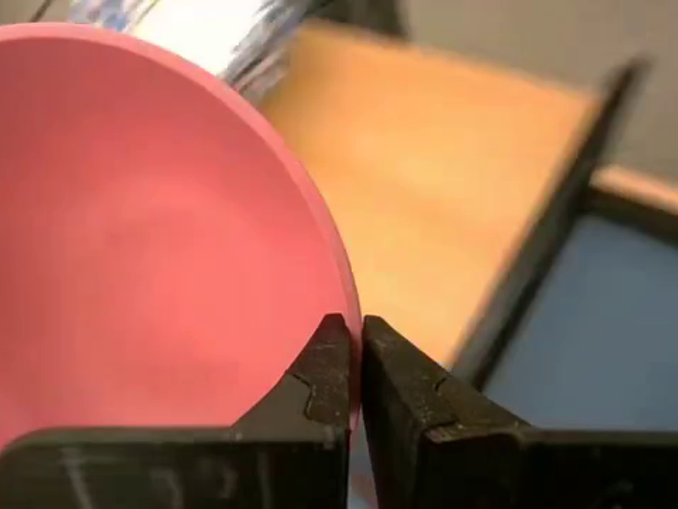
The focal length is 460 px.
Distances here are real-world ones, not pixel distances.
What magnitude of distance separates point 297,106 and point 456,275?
0.169 m

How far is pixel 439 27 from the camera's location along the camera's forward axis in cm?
153.8

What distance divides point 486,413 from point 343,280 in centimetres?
4.1

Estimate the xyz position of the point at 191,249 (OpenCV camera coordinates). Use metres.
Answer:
(-0.047, -0.002, 0.143)

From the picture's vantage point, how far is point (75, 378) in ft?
0.488

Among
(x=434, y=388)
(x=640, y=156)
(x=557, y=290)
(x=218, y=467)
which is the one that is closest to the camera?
(x=218, y=467)

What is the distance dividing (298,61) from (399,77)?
8.2 centimetres

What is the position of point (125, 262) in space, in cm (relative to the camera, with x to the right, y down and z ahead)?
(-7.1, 0.3, 14.6)

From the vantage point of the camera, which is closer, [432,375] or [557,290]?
[432,375]

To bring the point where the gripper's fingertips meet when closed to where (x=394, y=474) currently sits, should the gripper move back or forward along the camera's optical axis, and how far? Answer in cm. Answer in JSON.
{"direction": "back", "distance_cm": 3.6}

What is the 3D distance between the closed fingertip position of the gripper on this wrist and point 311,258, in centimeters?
2.5

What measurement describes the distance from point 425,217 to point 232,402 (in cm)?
16.1

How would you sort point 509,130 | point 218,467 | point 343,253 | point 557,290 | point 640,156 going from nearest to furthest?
point 218,467 < point 343,253 < point 509,130 < point 557,290 < point 640,156

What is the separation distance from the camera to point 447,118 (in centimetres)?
28.4

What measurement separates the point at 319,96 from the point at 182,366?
0.765 feet

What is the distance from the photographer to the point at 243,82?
303mm

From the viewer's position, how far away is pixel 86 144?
0.130 meters

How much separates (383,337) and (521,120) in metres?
0.220

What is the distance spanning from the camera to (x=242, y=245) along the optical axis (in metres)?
0.138

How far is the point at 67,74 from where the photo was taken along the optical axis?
0.368 ft

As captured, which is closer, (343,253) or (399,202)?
(343,253)

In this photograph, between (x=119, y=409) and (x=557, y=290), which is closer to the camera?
(x=119, y=409)

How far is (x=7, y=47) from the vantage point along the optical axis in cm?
10.2

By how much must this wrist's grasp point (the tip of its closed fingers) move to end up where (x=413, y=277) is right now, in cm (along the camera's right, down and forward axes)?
(3.7, -0.6, 14.2)

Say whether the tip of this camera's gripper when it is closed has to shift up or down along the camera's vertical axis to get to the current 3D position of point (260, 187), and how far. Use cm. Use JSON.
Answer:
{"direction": "up", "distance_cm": 3.7}

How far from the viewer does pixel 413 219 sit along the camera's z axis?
0.265 meters

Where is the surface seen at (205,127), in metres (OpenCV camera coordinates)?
(-0.035, -0.033, 0.119)
